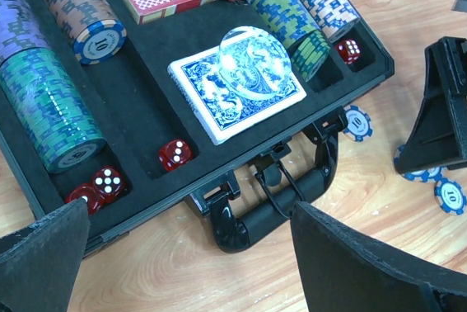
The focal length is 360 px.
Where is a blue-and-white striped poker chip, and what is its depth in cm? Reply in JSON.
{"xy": [451, 198], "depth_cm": 36.4}
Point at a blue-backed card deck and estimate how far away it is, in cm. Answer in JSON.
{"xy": [228, 113], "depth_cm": 24.9}
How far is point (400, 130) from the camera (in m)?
0.38
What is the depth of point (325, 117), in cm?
28.6
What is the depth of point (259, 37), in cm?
27.2
